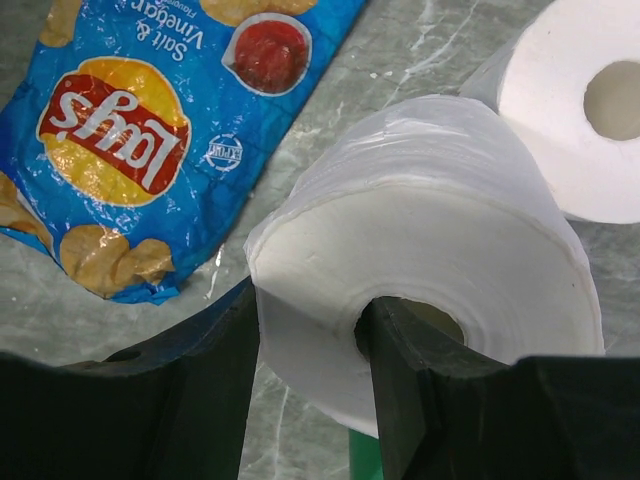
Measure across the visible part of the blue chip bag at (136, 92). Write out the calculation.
Physical size ≈ 16.8 cm
Edge pixels: (40, 35), (262, 166)
Size in the image = √((262 - 40)² + (166 - 35)²) = 258 px
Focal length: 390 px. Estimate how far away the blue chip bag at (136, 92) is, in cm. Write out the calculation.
Depth = focal length · physical size / size in the image = 390 · 16.8 / 258 = 25.4 cm
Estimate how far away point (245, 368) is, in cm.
12.0
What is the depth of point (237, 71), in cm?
25.6
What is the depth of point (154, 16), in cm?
25.2
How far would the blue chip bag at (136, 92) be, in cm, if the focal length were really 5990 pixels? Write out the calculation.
Depth = focal length · physical size / size in the image = 5990 · 16.8 / 258 = 390.0 cm
